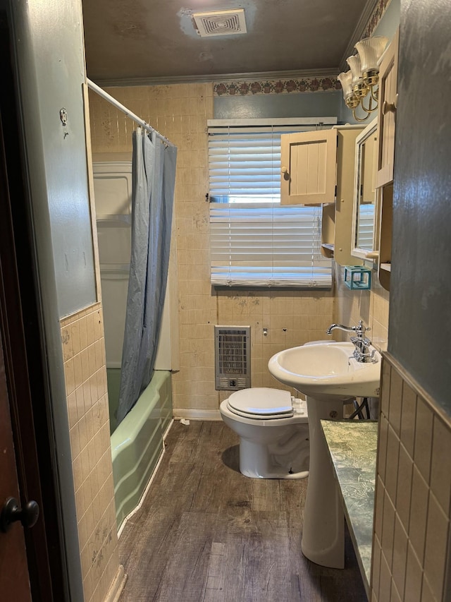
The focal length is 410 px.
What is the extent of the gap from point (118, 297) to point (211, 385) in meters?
0.97

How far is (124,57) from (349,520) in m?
2.68

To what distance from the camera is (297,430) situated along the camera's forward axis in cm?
236

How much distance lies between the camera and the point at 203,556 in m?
1.86

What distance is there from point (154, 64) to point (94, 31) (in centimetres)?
49

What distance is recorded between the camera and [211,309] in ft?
9.95

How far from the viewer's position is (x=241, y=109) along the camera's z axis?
2.81 metres

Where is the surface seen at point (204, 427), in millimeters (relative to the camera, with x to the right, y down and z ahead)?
(-162, 950, 3064)

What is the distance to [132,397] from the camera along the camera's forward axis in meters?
2.45

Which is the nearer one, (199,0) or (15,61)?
(15,61)

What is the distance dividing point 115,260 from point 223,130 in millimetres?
1172

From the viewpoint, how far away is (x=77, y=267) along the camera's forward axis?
4.34 ft

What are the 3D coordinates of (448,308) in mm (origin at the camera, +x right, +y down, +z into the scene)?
(288, 9, 526)

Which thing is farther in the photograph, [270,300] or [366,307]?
[270,300]

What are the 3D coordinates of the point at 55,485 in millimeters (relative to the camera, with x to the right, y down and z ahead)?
(-473, 513, 1130)

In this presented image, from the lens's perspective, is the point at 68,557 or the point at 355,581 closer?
the point at 68,557

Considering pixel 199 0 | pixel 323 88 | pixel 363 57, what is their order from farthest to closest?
pixel 323 88, pixel 199 0, pixel 363 57

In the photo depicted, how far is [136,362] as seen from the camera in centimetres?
239

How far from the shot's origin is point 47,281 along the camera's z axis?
1075mm

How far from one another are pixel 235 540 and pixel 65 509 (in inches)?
42.6

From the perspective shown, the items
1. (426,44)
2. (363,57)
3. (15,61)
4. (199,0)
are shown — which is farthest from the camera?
(199,0)

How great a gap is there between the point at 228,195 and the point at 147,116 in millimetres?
786

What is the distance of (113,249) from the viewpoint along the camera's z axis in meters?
2.86
